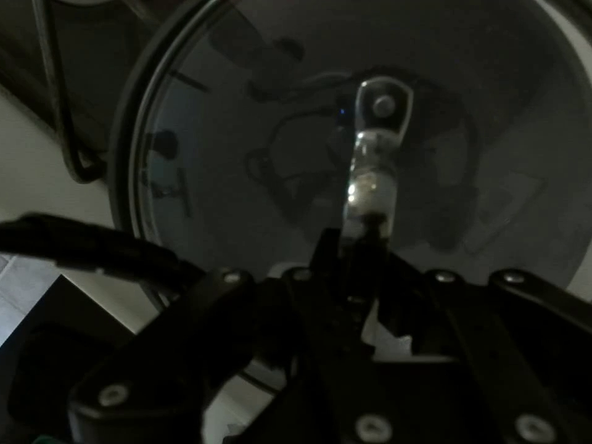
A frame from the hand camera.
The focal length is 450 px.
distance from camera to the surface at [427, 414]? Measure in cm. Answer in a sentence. Looking through the camera, the surface at [427, 414] is about 7.9 cm away.
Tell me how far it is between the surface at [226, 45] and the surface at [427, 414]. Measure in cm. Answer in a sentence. The surface at [427, 414] lies at a distance from the surface at [226, 45] of about 14.8 cm.
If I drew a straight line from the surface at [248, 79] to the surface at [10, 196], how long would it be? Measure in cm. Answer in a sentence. As the crow flies, the surface at [248, 79] to the surface at [10, 196] is 20.6 cm.
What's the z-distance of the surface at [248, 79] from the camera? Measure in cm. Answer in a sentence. From the lens, the surface at [248, 79] is about 18.1 cm away.
